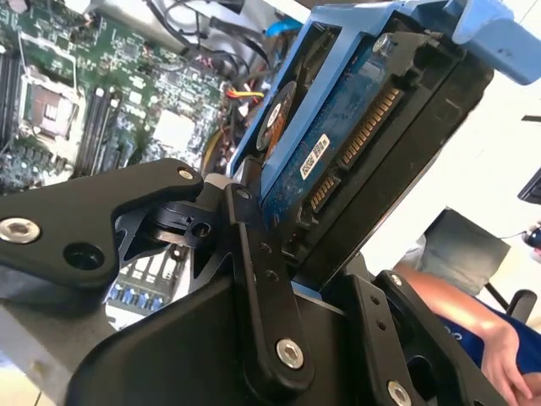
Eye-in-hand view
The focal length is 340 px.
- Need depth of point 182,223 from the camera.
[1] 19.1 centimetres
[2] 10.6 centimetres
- 2
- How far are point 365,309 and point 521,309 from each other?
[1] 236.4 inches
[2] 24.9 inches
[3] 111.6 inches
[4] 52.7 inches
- 4
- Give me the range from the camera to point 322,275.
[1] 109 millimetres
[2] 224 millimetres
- 1
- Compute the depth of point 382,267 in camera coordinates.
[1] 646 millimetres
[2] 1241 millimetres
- 1
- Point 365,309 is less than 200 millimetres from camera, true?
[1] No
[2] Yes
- 2
